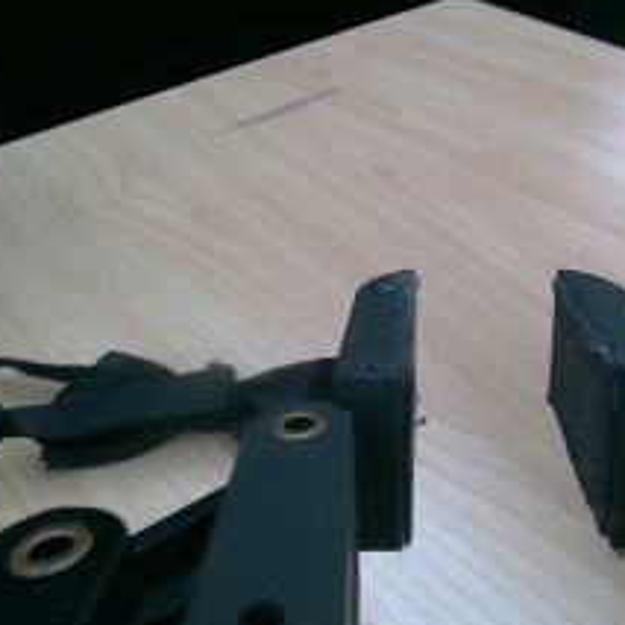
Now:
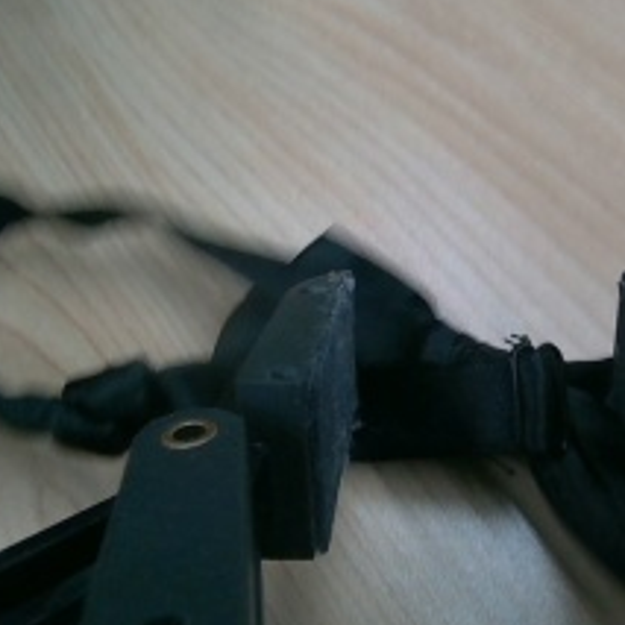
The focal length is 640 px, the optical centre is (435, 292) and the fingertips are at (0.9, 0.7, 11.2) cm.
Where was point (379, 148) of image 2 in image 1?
[166, 297]
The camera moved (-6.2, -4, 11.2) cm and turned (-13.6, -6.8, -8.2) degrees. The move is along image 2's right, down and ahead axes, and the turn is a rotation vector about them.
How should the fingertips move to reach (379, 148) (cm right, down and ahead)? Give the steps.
Same point in image 1: (166, 297)
Lens distortion: small
Without the rotation = (166, 297) rotated by (13.6, 6.8, 8.2) degrees = (257, 113)
Shift in x = 257 − 379 = -122 px
Pixels from centre = 257 − 435 = -178 px
Depth = (focal length × move right − pixels from centre × move ahead) ÷ shift = (640 × (-6.2) − (-178) × 11.2) ÷ (-122) = (-3968 − (-1993.6)) ÷ (-122) = -1974.4 ÷ (-122) = 16.2 cm
Right of the camera = (x − centre x) × depth ÷ focal length = (379 − 435) × 16.2 ÷ 640 = -1.4 cm
Down from the camera = (y − centre y) × depth ÷ focal length = (148 − 292) × 16.2 ÷ 640 = -3.6 cm
Offset = (right, down, depth) − fingertips = (-1.4, -3.6, 16.2) − (0.9, 0.7, 11.2) = (-2.3, -4.3, 5.0) cm
Between the fingers? no
